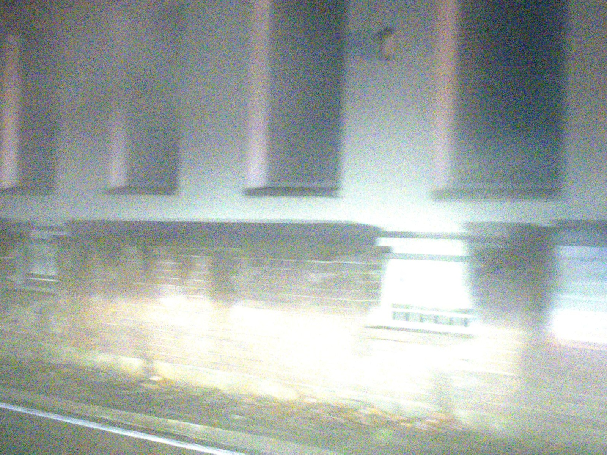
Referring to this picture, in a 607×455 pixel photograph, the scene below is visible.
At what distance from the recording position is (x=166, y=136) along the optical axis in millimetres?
13137

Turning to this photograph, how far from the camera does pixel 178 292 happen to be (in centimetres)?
1064

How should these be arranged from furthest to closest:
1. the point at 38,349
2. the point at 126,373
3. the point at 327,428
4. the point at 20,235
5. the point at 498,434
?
the point at 20,235, the point at 38,349, the point at 126,373, the point at 327,428, the point at 498,434

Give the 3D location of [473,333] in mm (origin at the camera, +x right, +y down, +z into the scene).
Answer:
(1277, 789, 9816)

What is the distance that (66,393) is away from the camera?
34.6 ft

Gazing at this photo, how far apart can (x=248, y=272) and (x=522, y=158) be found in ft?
7.38

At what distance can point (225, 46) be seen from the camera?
40.5 feet

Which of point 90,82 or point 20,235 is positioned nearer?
point 90,82

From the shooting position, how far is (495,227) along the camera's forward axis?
977 cm

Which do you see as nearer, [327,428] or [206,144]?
[327,428]

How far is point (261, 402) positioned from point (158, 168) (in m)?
4.46

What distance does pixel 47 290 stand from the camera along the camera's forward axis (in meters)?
12.4

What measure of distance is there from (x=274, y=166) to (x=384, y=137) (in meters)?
1.61

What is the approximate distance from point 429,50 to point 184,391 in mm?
3341

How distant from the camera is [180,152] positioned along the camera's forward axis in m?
13.2

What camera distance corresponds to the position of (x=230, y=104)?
1222cm

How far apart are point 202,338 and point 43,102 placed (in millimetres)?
5684

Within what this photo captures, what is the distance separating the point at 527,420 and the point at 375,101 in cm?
368

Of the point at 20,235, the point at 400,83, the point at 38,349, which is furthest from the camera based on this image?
the point at 20,235

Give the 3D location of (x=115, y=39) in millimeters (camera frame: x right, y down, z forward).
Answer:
(-1989, -1981, 13751)

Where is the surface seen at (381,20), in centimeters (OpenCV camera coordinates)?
(64, -169, 1073)

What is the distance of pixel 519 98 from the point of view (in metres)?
9.94
